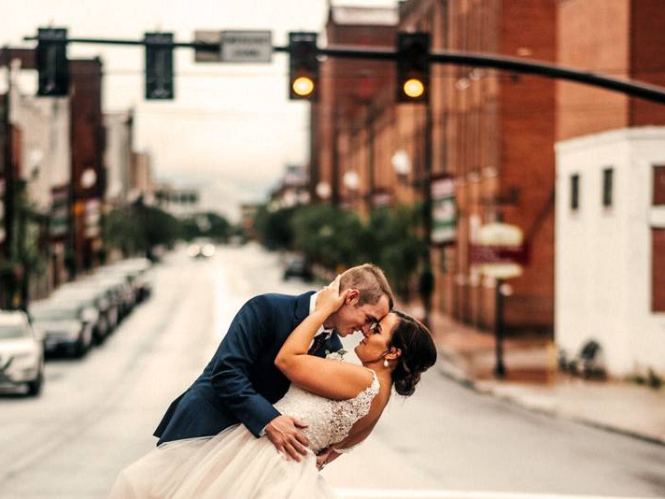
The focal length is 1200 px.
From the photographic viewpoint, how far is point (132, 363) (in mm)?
32967

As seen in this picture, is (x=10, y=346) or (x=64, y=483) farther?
(x=10, y=346)

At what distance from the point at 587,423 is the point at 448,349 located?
15423 mm

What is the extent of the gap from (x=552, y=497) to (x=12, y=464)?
723 centimetres

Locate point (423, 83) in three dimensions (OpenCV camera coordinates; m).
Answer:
(1.19, -2.16, 15.66)

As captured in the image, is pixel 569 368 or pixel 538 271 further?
pixel 538 271

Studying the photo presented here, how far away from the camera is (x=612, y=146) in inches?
1157

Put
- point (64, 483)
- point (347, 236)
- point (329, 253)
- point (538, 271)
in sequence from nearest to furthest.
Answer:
point (64, 483) → point (538, 271) → point (347, 236) → point (329, 253)

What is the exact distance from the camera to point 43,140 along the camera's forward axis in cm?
6968

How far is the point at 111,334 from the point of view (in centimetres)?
4334

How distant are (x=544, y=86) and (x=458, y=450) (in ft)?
89.3

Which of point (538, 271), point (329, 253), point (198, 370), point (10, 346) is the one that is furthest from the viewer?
point (329, 253)

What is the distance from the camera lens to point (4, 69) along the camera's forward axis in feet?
225

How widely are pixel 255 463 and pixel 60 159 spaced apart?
246ft

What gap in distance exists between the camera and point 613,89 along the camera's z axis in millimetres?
15126

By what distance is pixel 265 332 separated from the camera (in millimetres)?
5320

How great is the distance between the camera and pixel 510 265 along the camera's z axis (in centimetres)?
3033

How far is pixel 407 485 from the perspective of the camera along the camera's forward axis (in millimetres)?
14016

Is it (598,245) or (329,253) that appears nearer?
(598,245)

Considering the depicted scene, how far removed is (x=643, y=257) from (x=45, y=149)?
4817 cm

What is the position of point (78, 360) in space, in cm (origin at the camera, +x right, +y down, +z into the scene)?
(-726, 317, 3437)

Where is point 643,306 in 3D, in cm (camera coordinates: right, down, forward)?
(741, 137, 2864)

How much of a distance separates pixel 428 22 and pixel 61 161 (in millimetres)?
30893
